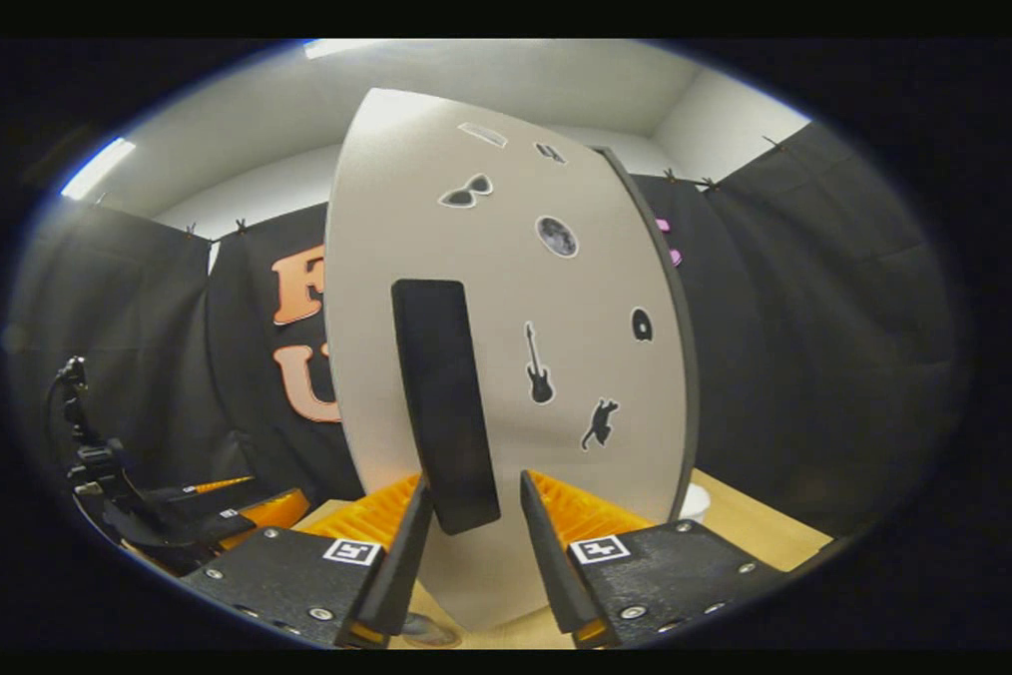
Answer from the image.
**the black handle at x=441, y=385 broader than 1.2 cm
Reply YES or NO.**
YES.

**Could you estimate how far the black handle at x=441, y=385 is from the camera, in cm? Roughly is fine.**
12

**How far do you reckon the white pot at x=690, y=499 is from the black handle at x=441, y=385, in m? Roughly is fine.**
0.34

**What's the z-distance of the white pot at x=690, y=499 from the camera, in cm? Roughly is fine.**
26

